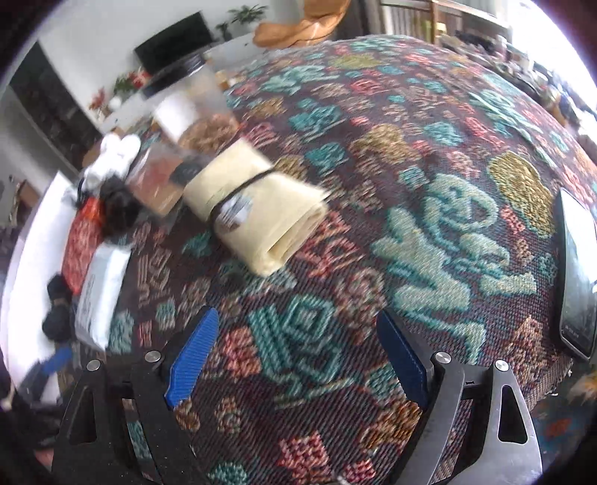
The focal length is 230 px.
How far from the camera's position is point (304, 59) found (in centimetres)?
37.3

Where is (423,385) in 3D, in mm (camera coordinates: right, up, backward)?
(43, -47, -58)

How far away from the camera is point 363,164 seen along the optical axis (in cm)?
18.4

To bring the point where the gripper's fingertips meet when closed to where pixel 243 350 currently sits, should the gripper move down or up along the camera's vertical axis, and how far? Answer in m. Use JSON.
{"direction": "down", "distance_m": 0.031}

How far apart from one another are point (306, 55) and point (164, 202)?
46.0 centimetres

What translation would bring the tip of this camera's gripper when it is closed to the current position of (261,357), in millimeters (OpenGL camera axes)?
(-23, -33, -4)

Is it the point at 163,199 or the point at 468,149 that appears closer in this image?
the point at 468,149

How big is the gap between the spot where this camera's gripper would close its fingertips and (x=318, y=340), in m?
0.023

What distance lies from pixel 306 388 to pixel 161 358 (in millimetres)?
86

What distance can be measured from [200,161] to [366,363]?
242 millimetres

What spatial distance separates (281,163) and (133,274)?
0.623ft

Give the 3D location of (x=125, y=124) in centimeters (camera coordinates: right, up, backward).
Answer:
(-217.5, 156.6, -202.4)

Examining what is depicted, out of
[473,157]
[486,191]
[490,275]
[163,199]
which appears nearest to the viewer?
[490,275]

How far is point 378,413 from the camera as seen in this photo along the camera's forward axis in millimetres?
100

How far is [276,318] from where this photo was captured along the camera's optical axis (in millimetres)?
143

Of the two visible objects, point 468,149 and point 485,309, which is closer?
point 485,309

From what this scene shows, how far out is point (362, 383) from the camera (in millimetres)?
111

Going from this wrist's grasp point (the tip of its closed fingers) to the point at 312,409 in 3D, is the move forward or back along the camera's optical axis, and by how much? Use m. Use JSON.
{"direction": "back", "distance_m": 0.019}

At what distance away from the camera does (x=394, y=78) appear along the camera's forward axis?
0.259m

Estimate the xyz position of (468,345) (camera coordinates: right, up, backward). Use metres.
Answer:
(0.105, -0.060, -0.101)

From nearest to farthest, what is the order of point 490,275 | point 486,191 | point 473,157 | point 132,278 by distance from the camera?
point 490,275 → point 486,191 → point 473,157 → point 132,278

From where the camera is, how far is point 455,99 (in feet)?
0.697

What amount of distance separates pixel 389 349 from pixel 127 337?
0.717ft

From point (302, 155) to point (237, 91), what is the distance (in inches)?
10.66

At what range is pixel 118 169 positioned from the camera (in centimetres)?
27.0

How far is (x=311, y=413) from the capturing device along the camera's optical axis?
109 mm

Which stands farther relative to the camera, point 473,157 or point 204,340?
point 473,157
